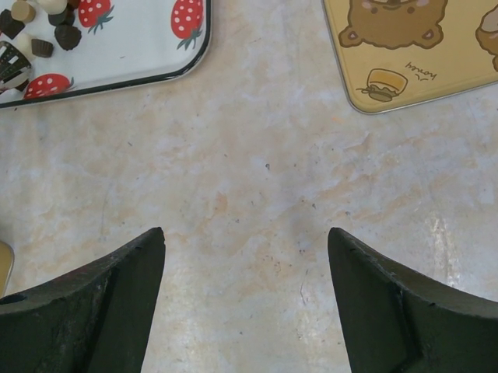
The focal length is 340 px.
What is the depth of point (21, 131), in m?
0.413
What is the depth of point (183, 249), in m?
0.330
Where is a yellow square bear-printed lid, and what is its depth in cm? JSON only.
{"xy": [423, 50], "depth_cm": 27.5}
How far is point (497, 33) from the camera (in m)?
0.261
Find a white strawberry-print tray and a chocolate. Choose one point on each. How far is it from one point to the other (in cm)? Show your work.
White strawberry-print tray: pixel (144, 44), depth ≈ 36.9 cm
Chocolate: pixel (66, 33), depth ≈ 39.1 cm
Offset across the image ≈ 10.2 cm
Depth offset = 39.1 - 36.9 = 2.2 cm
Distance = √(offset across the image² + depth offset²) = √(10.2² + 2.2²) = 10.4 cm
